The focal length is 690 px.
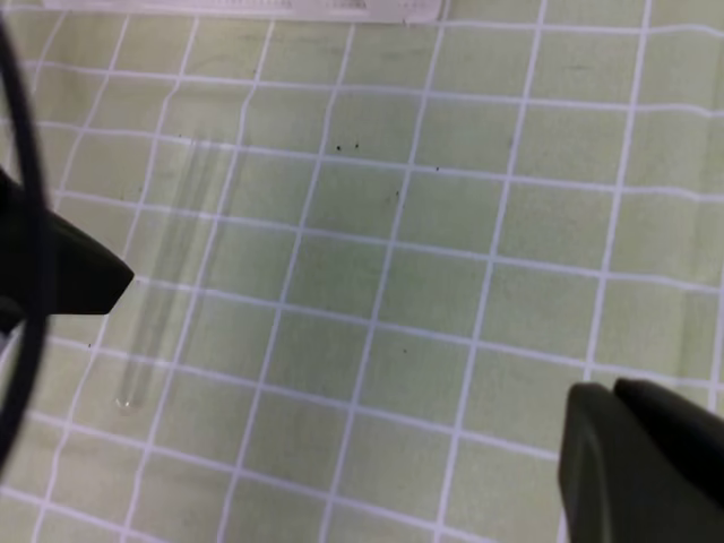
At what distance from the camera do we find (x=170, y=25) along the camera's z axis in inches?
15.13

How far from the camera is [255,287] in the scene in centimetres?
33.0

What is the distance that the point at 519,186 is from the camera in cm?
30.9

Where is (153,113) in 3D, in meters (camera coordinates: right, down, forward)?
(-0.106, -0.095, 0.372)

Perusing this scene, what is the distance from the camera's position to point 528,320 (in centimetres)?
29.3

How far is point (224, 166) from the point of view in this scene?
352 mm

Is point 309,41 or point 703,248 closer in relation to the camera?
point 703,248

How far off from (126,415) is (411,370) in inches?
5.47

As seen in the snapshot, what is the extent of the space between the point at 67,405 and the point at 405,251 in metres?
0.18

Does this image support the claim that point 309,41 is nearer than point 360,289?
No

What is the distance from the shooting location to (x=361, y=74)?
0.34m

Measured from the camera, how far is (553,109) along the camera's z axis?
0.31 metres

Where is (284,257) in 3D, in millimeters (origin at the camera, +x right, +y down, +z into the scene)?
(-32, -16, 330)

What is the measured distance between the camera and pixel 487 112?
1.057 ft

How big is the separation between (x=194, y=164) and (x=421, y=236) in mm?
128

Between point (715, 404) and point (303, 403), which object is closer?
point (715, 404)

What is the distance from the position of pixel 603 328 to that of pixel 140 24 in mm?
296

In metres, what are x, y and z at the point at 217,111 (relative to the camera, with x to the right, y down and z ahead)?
(-0.069, -0.094, 0.362)

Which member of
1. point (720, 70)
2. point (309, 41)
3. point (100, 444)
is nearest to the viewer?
point (720, 70)

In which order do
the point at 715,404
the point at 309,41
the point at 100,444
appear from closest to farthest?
the point at 715,404 → the point at 100,444 → the point at 309,41

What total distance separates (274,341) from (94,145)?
156 mm

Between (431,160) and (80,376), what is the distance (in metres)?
0.20

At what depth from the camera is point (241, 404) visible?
317mm
